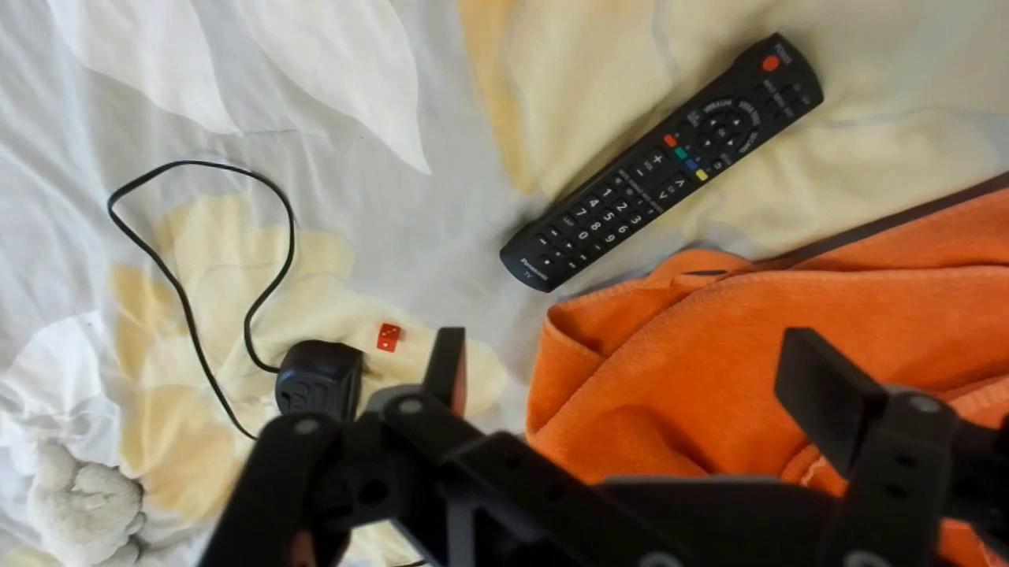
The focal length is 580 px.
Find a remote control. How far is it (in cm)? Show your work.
Position in the image: (662, 161)
Opposite edges: (509, 272), (807, 60)
Span in pixels = sqrt((807 - 509)**2 + (272 - 60)**2) = 366 px
Actual span ~ 21.2 cm
Depth = focal length * actual span / span in pixels = 580 * 21.2 / 366 = 33.6 cm
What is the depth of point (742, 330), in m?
0.358
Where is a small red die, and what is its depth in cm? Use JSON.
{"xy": [388, 337], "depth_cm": 46.0}
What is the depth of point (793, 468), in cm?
39.1
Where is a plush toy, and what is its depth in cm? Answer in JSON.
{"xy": [83, 505], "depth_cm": 62.6}
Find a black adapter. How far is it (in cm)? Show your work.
Position in the image: (319, 379)
Opposite edges: (277, 374), (361, 384)
Span in pixels = sqrt((361 - 277)**2 + (384 - 374)**2) = 85 px
Actual span ~ 6.8 cm
Depth = focal length * actual span / span in pixels = 580 * 6.8 / 85 = 46.4 cm
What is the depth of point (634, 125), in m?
0.342
